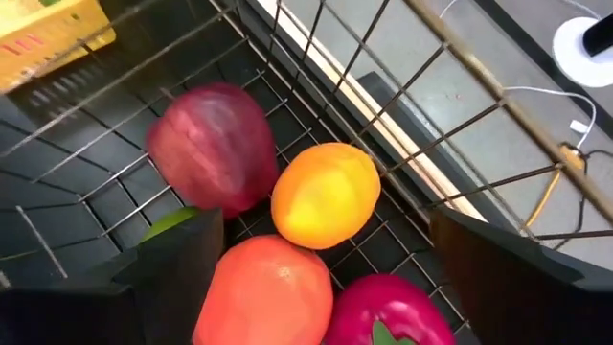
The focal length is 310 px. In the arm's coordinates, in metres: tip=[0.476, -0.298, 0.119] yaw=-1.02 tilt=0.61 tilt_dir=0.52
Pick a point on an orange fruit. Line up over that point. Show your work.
Orange fruit: at (327, 191)
Going straight down, the gripper lands at: (324, 232)
Gap right in the image: about 0.001 m
Gap up in the image: about 0.021 m
Image right, in the arm's axes = (cos(yaw), sin(yaw)) = (cos(-1.02), sin(-1.02)) = (0.523, -0.852)
Image up, in the arm's axes = (-sin(yaw), cos(yaw)) = (0.852, 0.523)
Move = gap right * image right + gap up * image up = 0.001 * (0.523, -0.852) + 0.021 * (0.852, 0.523) = (0.018, 0.010) m
Goal = tip + move = (0.476, -0.298) + (0.018, 0.010) = (0.494, -0.288) m
Length of the move = sqrt(0.018^2 + 0.010^2) = 0.021 m
Already lined up (within 0.02 m)? 0.021 >= 0.02, so no
